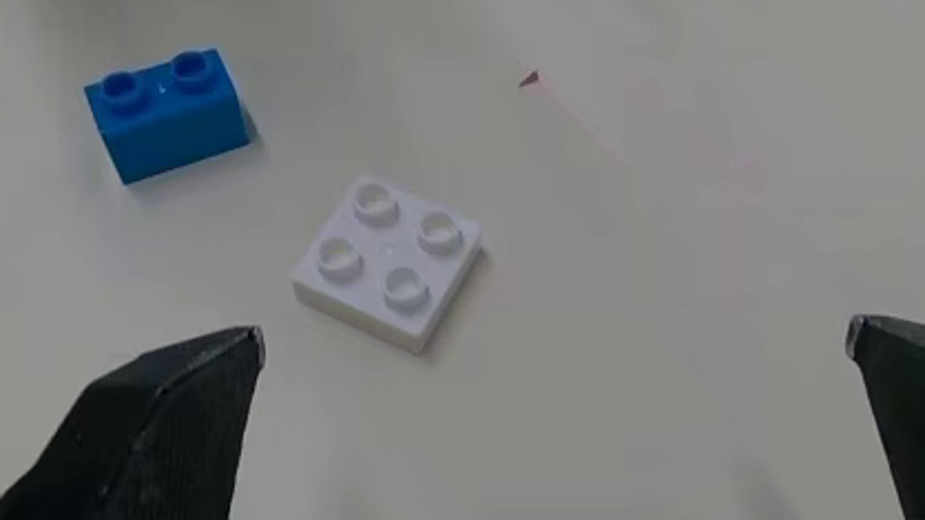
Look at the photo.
(1) What does the small blue toy brick measure across? (in cm) Answer in a sentence.
Solution: The width of the small blue toy brick is 3.1 centimeters.
